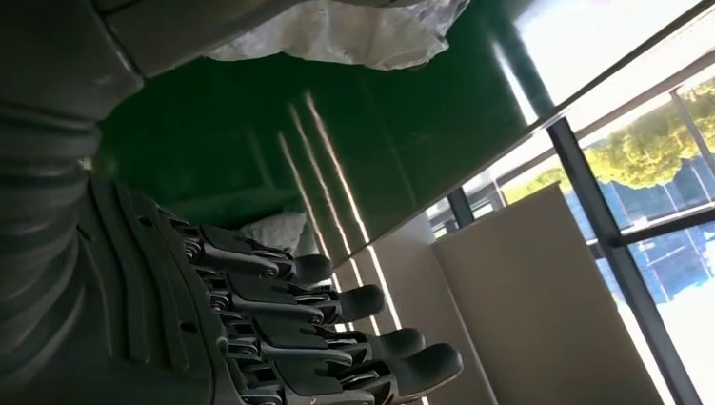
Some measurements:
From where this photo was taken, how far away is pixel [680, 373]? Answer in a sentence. The camera is separated from pixel [680, 373] by 229 cm.
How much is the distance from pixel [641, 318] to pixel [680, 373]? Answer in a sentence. The estimated distance from pixel [680, 373] to pixel [641, 318] is 36 cm.
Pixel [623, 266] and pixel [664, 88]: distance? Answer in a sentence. The 3D distance between pixel [623, 266] and pixel [664, 88] comes to 103 cm.
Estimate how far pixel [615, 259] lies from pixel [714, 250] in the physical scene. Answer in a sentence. Measured in 3D, the distance from pixel [714, 250] to pixel [615, 259] is 46 cm.
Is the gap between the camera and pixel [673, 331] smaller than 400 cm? Yes
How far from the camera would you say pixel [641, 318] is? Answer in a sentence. From the lens, pixel [641, 318] is about 235 cm away.
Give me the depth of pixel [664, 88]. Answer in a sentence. In camera coordinates, pixel [664, 88] has a depth of 222 cm.
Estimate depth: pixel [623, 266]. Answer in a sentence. Seen from the camera, pixel [623, 266] lies at a depth of 238 cm.
